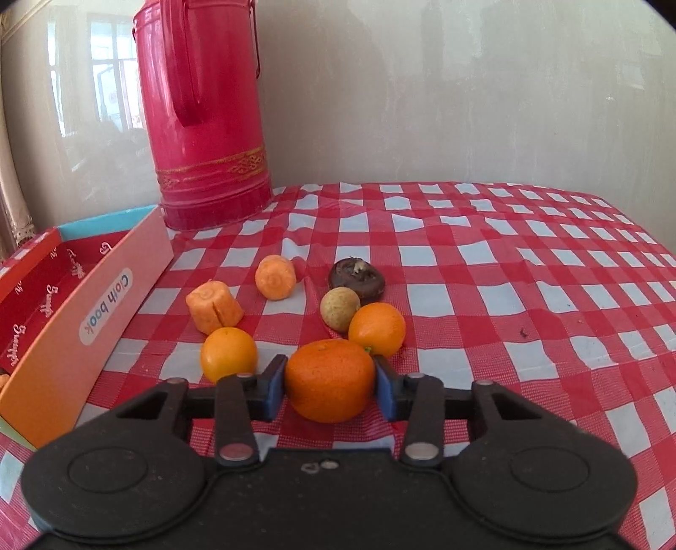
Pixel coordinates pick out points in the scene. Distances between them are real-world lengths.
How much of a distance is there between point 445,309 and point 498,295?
49 mm

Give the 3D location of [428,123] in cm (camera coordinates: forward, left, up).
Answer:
(40.5, -14.4, 24.0)

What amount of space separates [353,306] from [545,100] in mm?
488

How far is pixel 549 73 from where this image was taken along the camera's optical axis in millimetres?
325

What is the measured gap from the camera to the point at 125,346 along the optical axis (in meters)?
0.192

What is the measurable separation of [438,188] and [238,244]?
28.1 centimetres

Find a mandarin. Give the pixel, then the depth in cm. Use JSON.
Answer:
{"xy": [330, 380], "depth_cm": 11.3}

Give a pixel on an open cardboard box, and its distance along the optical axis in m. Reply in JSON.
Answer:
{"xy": [105, 305], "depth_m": 0.182}

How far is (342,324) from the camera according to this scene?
186 mm

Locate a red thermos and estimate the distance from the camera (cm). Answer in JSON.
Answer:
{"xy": [203, 114], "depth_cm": 27.2}

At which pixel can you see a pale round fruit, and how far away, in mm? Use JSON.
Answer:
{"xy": [340, 308], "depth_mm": 186}

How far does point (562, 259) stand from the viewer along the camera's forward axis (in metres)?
0.248

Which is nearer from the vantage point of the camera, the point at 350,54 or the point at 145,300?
the point at 145,300

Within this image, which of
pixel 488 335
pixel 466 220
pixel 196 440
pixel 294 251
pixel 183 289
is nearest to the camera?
pixel 196 440

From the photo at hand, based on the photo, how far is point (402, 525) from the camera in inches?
1.50

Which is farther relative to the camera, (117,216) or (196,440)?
(117,216)

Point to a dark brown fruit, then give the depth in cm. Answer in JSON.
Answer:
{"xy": [357, 279], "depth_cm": 20.8}

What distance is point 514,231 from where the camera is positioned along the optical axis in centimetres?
29.7

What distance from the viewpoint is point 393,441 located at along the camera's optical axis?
0.130 meters

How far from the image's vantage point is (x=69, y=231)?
0.891 feet

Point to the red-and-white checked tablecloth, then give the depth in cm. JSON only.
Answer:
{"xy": [527, 275], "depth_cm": 22.7}

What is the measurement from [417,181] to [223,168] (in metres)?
0.290

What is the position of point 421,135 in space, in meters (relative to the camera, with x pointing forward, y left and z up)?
(0.416, -0.135, 0.225)
